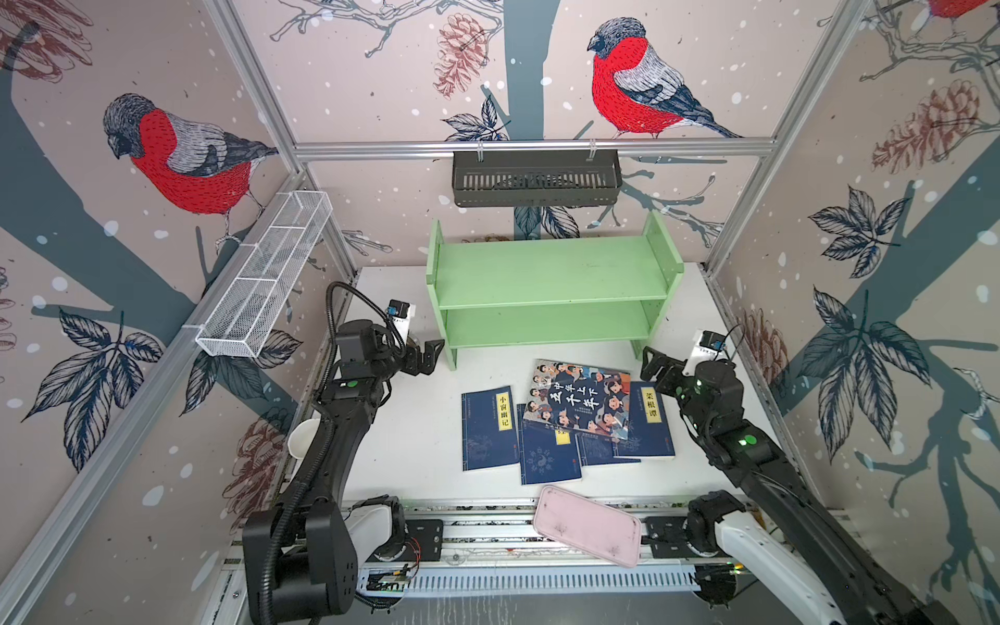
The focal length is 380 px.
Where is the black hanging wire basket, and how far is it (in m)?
(544, 178), 1.074 m
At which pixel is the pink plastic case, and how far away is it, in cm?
(583, 523), 73.7 cm
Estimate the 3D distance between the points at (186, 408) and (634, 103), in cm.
110.0
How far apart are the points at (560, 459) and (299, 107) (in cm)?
99.9
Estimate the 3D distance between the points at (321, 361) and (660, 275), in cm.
92.6
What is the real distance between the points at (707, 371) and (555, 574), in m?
0.477
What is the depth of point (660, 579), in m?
0.704
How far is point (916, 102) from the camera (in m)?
0.609
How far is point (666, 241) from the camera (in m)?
0.784
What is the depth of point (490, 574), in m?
0.713
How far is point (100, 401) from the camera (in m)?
0.523
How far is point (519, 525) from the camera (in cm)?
77.1
